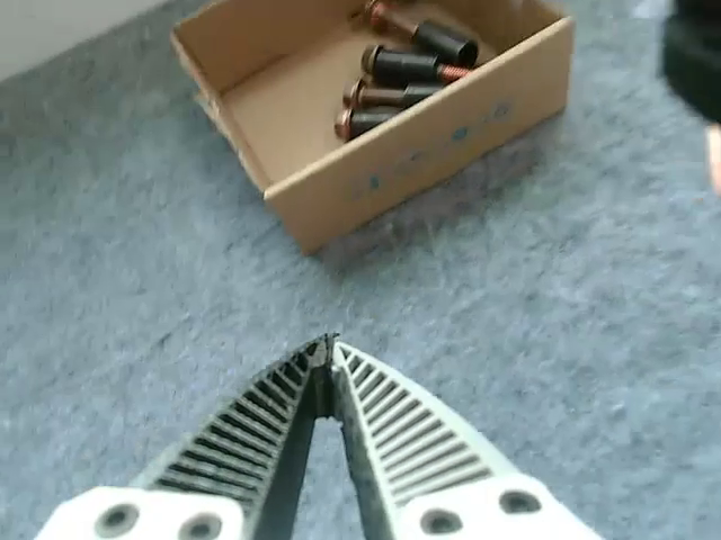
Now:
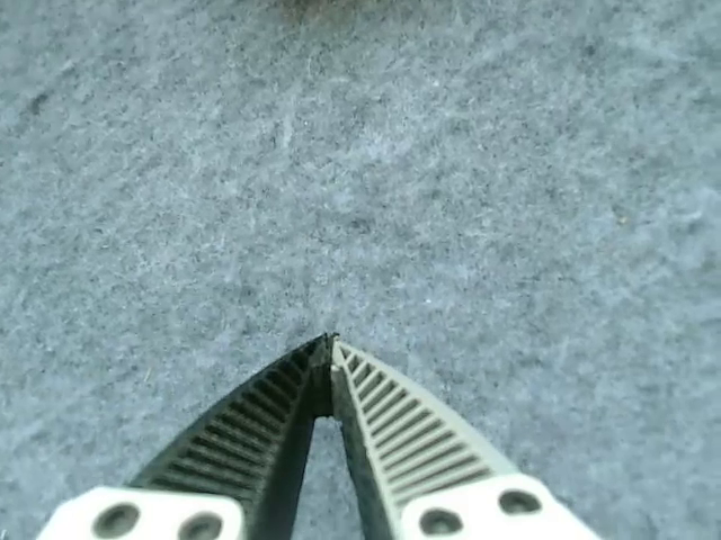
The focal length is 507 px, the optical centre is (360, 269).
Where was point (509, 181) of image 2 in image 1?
[487, 388]
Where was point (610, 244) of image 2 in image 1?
[561, 431]
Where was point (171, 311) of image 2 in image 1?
hidden
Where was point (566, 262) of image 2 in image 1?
[533, 445]
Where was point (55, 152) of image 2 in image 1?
[172, 378]
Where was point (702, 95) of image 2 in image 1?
[607, 325]
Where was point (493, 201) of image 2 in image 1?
[477, 402]
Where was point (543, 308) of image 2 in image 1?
hidden
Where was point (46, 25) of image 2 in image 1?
[172, 293]
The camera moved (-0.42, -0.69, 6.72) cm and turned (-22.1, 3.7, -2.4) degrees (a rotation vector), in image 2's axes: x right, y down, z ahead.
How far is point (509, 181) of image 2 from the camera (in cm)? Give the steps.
Match in image 1: (487, 388)
Lens distortion: small
With the camera's turn undone = (487, 388) rotated by (22.1, -3.7, 2.4) degrees = (450, 194)
Disparity in x = 450 − 509 = -59 px
Pixels from centre = 450 − 360 = 90 px
Depth = (focal length × move right − pixels from centre × move ahead) ÷ disparity = (507 × (-0.42) − 90 × 6.72) ÷ (-59) = (-212.94 − 604.8) ÷ (-59) = -817.74 ÷ (-59) = 13.9 cm
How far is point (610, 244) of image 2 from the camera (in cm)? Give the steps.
Match in image 1: (561, 431)
Lens distortion: small
With the camera's turn undone = (561, 431) rotated by (22.1, -3.7, 2.4) degrees = (513, 236)
Disparity in x = 513 − 610 = -97 px
Pixels from centre = 513 − 360 = 153 px
Depth = (focal length × move right − pixels from centre × move ahead) ÷ disparity = (507 × (-0.42) − 153 × 6.72) ÷ (-97) = (-212.94 − 1028.16) ÷ (-97) = -1241.1 ÷ (-97) = 12.8 cm
